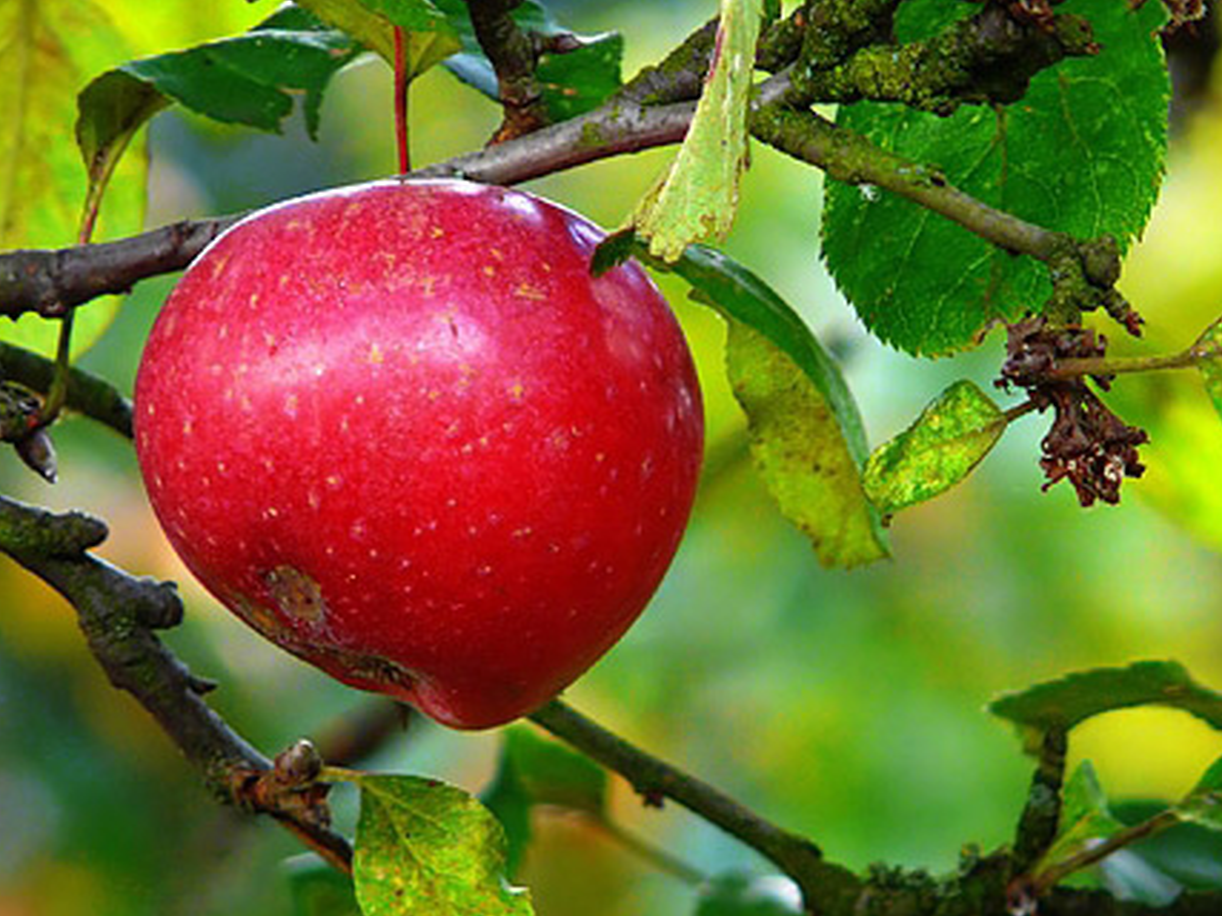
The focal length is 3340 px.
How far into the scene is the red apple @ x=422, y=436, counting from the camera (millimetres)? 395 millimetres
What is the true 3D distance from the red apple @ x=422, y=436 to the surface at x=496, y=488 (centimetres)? 1.1 centimetres
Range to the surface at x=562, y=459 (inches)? 15.7 inches
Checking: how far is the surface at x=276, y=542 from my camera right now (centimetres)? 40.3 centimetres
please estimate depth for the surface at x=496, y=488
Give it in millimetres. 397 millimetres
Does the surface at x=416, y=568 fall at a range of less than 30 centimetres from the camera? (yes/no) No
